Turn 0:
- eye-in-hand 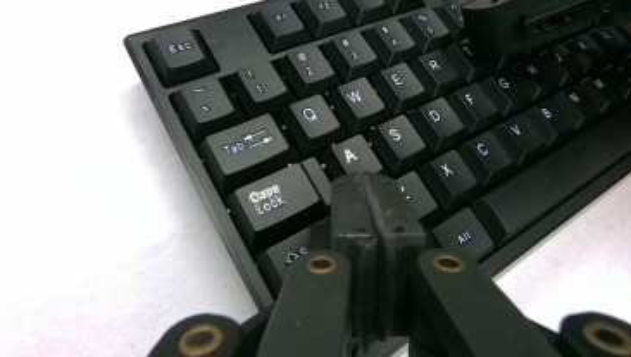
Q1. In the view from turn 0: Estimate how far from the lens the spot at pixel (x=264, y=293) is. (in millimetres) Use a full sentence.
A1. Along the camera's viewing axis, the spot at pixel (x=264, y=293) is 98 mm out.

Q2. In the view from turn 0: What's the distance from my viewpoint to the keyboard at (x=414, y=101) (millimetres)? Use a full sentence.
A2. From the look of it, the keyboard at (x=414, y=101) is 136 mm from the camera.

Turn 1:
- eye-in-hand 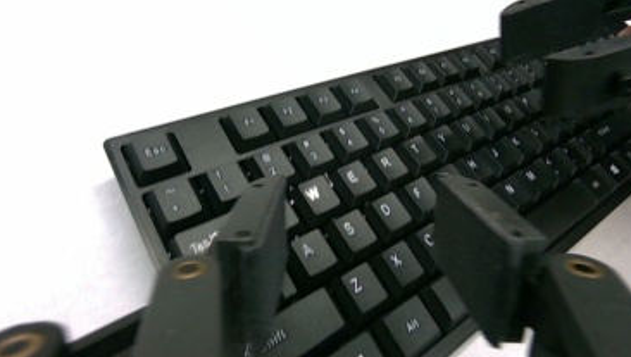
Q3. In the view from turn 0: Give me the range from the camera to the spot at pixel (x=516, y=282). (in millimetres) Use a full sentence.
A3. The camera is separated from the spot at pixel (x=516, y=282) by 135 mm.

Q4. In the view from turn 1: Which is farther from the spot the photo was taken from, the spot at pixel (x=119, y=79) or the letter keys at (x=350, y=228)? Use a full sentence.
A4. From the camera's viewpoint, the farther of the spot at pixel (x=119, y=79) and the letter keys at (x=350, y=228) is the spot at pixel (x=119, y=79).

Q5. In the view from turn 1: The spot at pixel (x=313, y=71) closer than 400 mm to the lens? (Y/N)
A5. Y.

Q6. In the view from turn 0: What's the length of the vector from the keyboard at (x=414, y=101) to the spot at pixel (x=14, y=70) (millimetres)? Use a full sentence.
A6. As the crow flies, the keyboard at (x=414, y=101) to the spot at pixel (x=14, y=70) is 141 mm.

